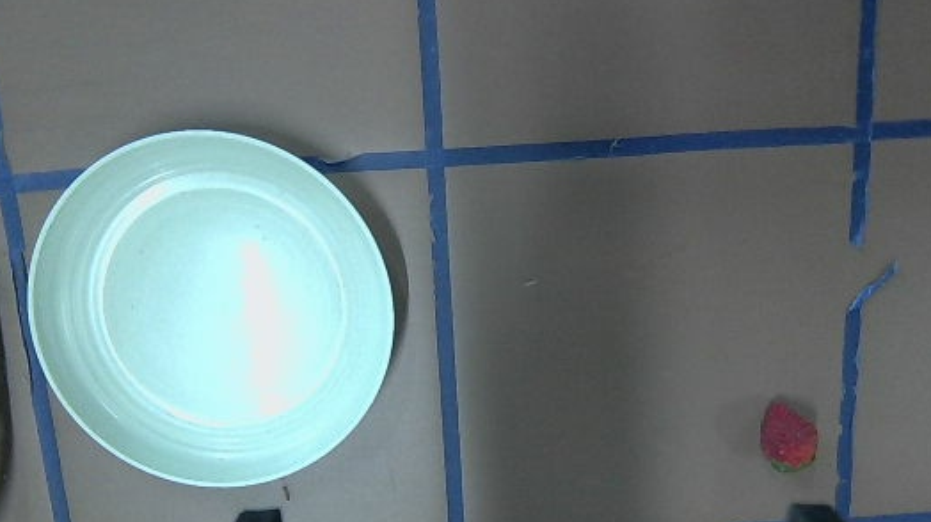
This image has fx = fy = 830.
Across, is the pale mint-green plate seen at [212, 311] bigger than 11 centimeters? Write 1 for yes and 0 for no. 1
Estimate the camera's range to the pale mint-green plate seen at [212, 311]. It's roughly 471 millimeters from the lens.
